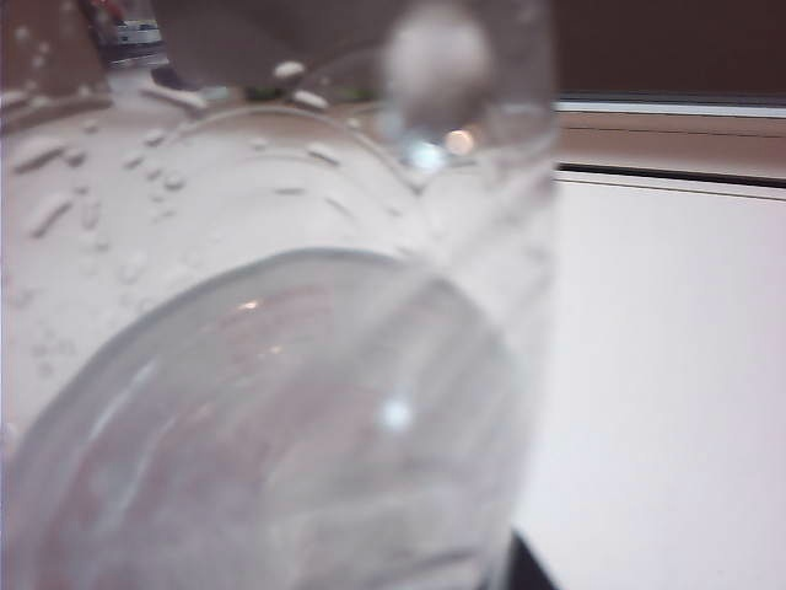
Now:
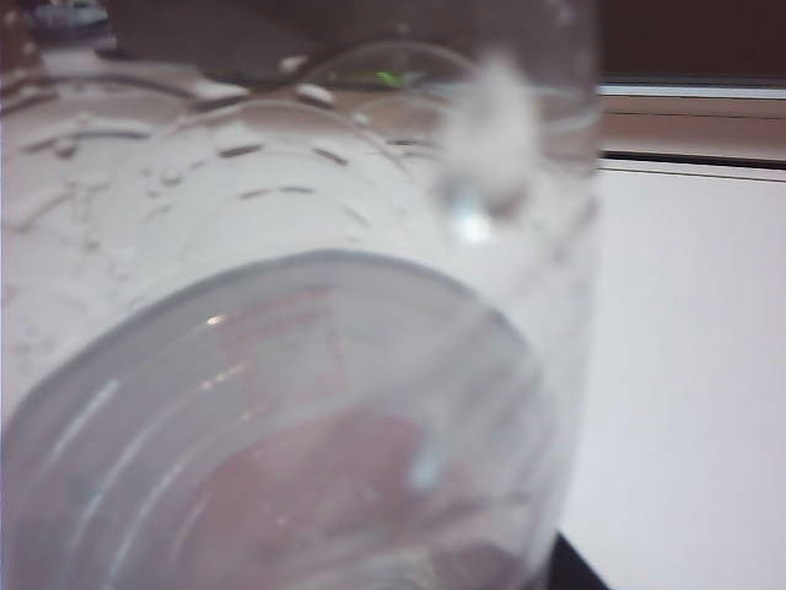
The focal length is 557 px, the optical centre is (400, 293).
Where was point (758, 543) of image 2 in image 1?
[665, 540]
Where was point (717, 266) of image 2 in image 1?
[690, 279]
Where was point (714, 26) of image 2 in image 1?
[724, 44]
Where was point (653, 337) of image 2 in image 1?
[610, 344]
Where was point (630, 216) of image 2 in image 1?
[615, 230]
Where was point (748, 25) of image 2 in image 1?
[759, 43]
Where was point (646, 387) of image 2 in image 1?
[591, 390]
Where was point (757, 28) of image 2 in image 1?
[768, 47]
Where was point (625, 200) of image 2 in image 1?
[614, 214]
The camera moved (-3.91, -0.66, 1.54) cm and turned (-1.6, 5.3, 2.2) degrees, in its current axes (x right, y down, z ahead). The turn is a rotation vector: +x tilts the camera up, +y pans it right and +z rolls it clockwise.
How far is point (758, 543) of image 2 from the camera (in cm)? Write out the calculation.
In image 1: (665, 540)
Lens distortion: small
With the camera's turn undone = (665, 540) rotated by (1.6, -5.3, -2.2) degrees = (610, 504)
Disparity in x = 610 - 758 = -148 px
Pixels from centre = 610 - 400 = 210 px
Depth = (focal length * move right - pixels from centre * move ahead) / disparity = (557 * (-3.91) - 210 * 1.54) / (-148) = (-2177.87 - 323.4) / (-148) = -2501.27 / (-148) = 16.9 cm
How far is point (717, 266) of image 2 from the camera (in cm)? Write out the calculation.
In image 1: (690, 279)
Lens distortion: small
With the camera's turn undone = (690, 279) rotated by (1.6, -5.3, -2.2) degrees = (627, 255)
Disparity in x = 627 - 717 = -90 px
Pixels from centre = 627 - 400 = 227 px
Depth = (focal length * move right - pixels from centre * move ahead) / disparity = (557 * (-3.91) - 227 * 1.54) / (-90) = (-2177.87 - 349.58) / (-90) = -2527.45 / (-90) = 28.1 cm
